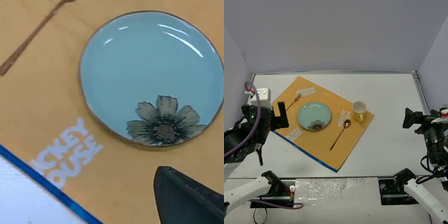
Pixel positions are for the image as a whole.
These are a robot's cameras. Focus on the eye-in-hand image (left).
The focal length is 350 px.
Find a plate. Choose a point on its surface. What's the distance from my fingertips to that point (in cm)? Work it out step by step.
Where the fingertips would meet: at (51, 172), depth ≈ 14.9 cm
Plate: at (152, 78), depth ≈ 48.3 cm
Forward = object depth - fingertip depth = 48.3 - 14.9 = 33.4 cm
Right of the fingertips ≈ 12.8 cm
Down from the fingertips ≈ -9.2 cm
Distance = √(forward² + right² + down²) = √(33.4² + 12.8² + (-9.2)²) = 36.9 cm
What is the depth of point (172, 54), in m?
0.489
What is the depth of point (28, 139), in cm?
46.6
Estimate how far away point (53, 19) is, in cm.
50.9
